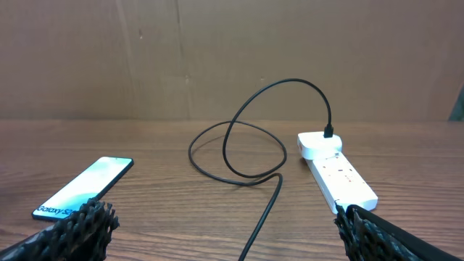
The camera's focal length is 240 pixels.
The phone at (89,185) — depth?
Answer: 390 mm
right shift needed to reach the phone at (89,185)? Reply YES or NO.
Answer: NO
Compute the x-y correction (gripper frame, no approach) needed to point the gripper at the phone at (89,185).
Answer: left: 236 mm; down: 176 mm
